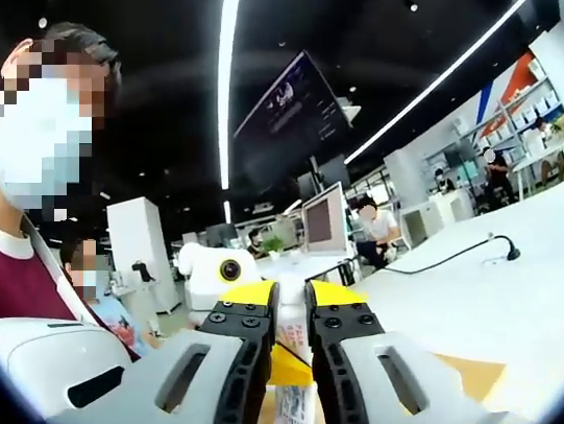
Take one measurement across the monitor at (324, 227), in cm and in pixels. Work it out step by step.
True span ≈ 22.9 cm
Edge pixels: (323, 191), (326, 250)
Span in pixels = sqrt((326 - 323)^2 + (250 - 191)^2) = 59 px
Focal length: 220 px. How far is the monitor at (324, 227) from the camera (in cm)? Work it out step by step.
Distance = focal length * true span / span in pixels = 220 * 22.9 / 59 = 85.4 cm
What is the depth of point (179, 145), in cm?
344.9
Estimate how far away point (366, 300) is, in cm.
58.9
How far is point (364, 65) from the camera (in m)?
2.998
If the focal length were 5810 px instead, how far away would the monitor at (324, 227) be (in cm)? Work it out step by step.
Distance = focal length * true span / span in pixels = 5810 * 22.9 / 59 = 2255.1 cm
